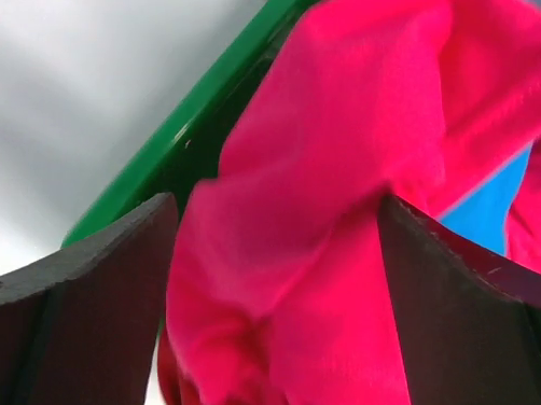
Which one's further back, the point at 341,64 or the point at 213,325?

point at 213,325

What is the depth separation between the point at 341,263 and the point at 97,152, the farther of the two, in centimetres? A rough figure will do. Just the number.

11

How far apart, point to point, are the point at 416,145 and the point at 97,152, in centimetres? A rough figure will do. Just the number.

22

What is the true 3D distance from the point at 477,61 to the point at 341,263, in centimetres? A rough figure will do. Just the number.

10

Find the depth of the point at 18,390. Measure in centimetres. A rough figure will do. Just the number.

7

